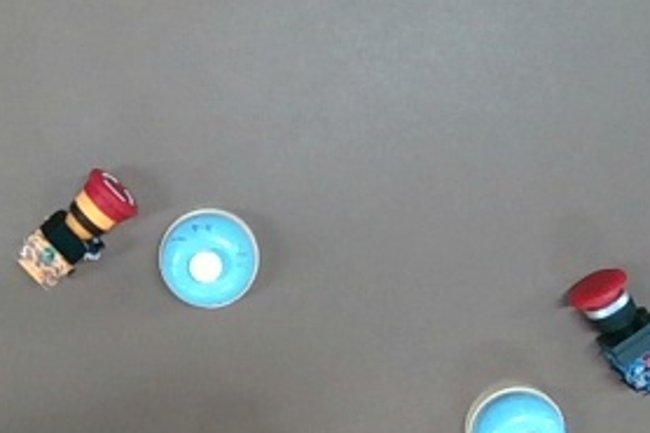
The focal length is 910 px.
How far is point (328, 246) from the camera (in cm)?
58.9
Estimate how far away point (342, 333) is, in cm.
59.9
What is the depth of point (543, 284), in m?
0.590
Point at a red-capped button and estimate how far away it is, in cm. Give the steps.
Location: (604, 289)
Edges: (571, 304), (625, 277)
Size in pixels = √((625 − 571)² + (304 − 277)²) = 60 px
Real size ≈ 3.6 cm
Distance from the camera = focal length × real size ÷ size in pixels = 910 × 3.6 ÷ 60 = 54.6 cm
